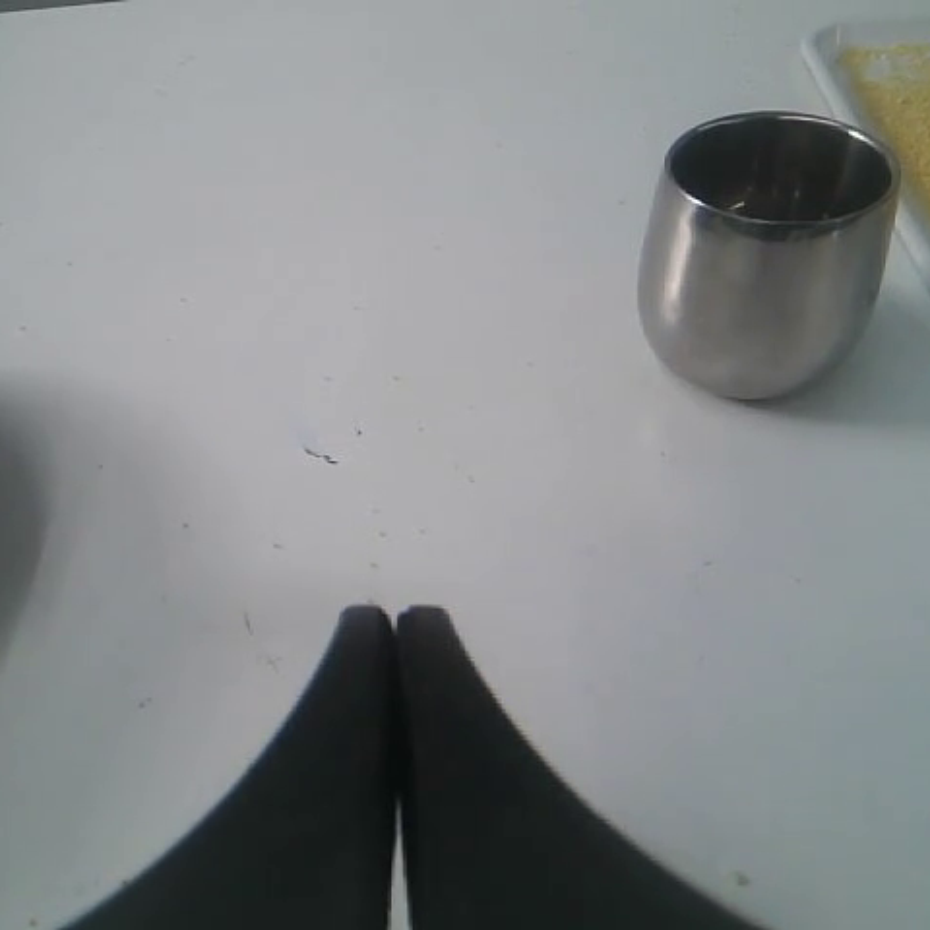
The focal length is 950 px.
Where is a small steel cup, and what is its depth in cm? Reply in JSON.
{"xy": [779, 198], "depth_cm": 32.9}
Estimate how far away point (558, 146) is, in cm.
46.6
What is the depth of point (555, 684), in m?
0.256
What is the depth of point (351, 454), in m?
0.327
